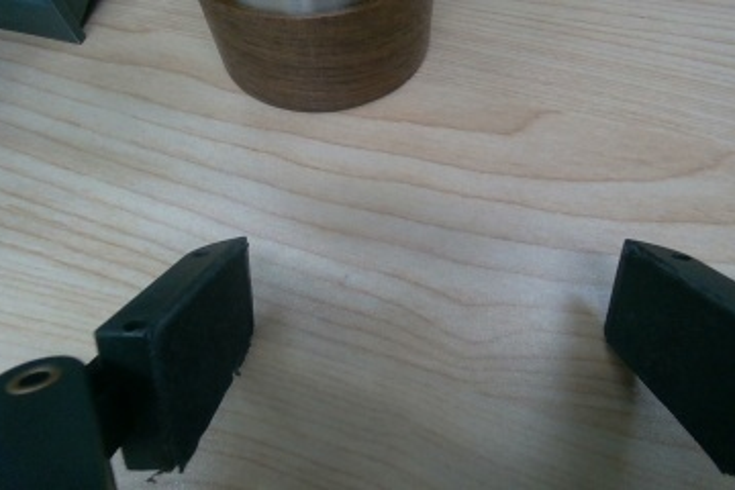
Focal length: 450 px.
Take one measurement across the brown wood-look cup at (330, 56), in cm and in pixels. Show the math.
Physical size ~ 6.0 cm
Opposite edges: (221, 56), (423, 56)
Apparent size = 423 - 221 = 202 px
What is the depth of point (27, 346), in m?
0.102
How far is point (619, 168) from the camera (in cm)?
12.3
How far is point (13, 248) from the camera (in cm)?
11.4
